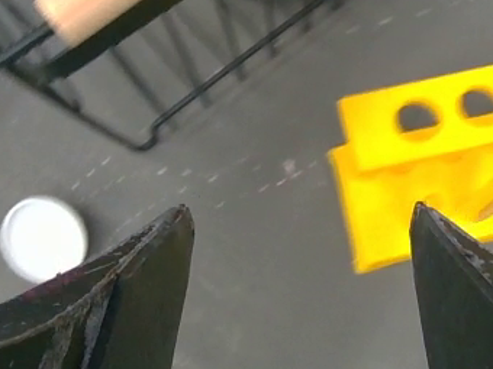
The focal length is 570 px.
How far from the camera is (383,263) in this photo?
1.111ft

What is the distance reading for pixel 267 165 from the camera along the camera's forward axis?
1.192 ft

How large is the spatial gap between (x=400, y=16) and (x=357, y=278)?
0.180 meters

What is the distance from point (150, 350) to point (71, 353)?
0.037m

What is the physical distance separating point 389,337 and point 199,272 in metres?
0.119

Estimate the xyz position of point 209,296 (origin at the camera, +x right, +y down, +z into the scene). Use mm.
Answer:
(-21, 66, 350)

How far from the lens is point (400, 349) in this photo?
0.327 meters

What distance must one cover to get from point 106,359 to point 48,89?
0.196 meters

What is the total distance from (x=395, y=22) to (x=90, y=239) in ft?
0.801

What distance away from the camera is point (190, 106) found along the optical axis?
1.247 feet

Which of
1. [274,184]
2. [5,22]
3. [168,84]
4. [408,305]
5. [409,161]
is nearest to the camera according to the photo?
[409,161]

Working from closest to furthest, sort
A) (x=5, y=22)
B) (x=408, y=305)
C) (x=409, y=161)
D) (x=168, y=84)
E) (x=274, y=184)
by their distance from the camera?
(x=409, y=161)
(x=408, y=305)
(x=274, y=184)
(x=168, y=84)
(x=5, y=22)

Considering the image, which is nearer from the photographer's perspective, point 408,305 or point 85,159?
point 408,305

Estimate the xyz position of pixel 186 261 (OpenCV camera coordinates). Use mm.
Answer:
(-14, 19, 144)

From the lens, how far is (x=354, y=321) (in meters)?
0.335

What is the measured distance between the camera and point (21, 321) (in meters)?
0.084

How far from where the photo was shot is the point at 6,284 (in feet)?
1.208

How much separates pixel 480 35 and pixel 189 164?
213 mm

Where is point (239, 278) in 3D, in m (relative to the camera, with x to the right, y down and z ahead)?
(-0.003, 0.056, 0.350)

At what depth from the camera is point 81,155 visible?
1.252 ft

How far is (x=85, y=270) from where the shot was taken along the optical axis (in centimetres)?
10.7

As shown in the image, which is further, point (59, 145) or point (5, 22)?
point (5, 22)

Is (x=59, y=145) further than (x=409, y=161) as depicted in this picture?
Yes
